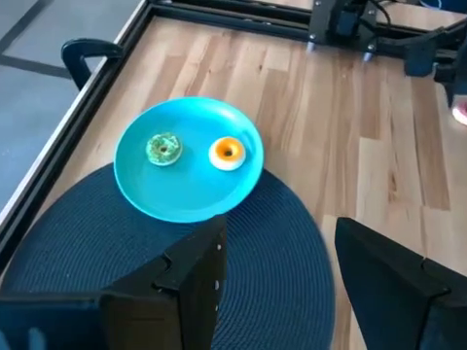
The tiny green donut has a width of 1.9 inches.
Looking through the camera, the teal plate is about 16.9 inches away.
Of the tiny green donut and the dark round mat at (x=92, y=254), the camera is farther from the tiny green donut.
